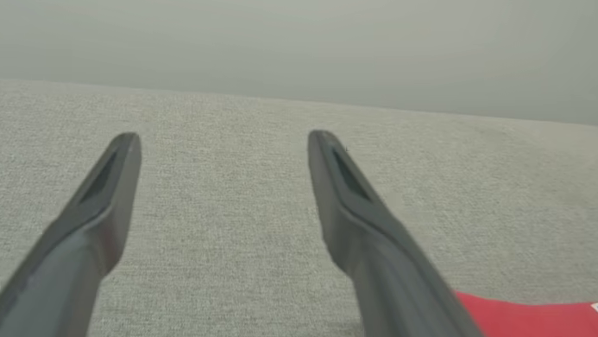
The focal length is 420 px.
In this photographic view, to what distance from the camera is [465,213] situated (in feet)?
1.134

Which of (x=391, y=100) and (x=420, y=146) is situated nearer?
(x=420, y=146)

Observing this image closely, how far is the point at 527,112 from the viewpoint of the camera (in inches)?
30.33

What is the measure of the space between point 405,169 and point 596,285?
0.461 ft

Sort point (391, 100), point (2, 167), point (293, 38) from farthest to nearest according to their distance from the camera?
1. point (391, 100)
2. point (293, 38)
3. point (2, 167)

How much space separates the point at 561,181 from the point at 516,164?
0.123 feet

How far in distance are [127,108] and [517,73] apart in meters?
0.616

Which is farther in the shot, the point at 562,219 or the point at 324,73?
the point at 324,73

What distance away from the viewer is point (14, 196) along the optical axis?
237mm

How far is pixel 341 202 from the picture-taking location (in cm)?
9.1

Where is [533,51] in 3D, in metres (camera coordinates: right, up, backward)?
(0.350, 0.180, -0.697)

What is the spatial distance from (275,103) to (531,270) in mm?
246

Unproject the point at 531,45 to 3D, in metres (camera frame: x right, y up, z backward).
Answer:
(0.345, 0.187, -0.690)

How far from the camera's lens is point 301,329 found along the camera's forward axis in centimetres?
23.0

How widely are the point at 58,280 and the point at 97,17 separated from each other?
1.876ft

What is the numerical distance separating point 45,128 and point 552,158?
18.67 inches

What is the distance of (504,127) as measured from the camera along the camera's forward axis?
1.711 ft

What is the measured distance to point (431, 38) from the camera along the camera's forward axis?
65.1cm

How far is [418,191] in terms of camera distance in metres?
0.353

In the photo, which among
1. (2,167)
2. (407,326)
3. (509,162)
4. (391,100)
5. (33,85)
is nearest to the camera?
(407,326)

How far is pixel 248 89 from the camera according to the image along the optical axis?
25.43 inches

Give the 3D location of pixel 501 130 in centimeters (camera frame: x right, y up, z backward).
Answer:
(21.9, 4.5, -51.4)
